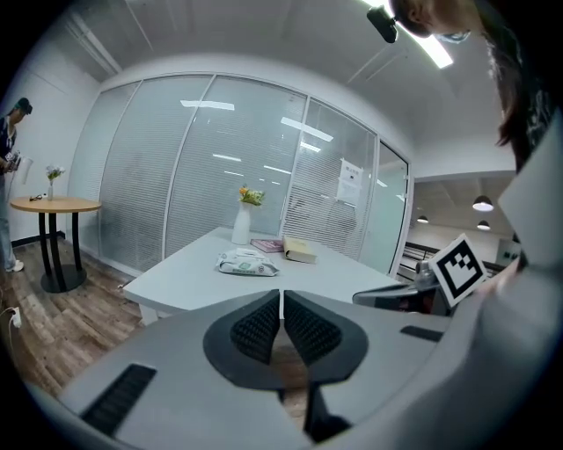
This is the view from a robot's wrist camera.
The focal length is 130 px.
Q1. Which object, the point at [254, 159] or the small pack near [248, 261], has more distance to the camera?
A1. The point at [254, 159]

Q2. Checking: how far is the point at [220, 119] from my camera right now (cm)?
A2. Approx. 103 centimeters

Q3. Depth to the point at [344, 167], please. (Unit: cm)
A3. Approx. 137 centimeters

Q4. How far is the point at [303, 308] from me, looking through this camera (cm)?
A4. Approx. 8 centimeters

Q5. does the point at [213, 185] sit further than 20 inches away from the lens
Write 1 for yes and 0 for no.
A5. 1

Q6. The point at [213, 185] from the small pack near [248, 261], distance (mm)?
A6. Approx. 988 millimeters

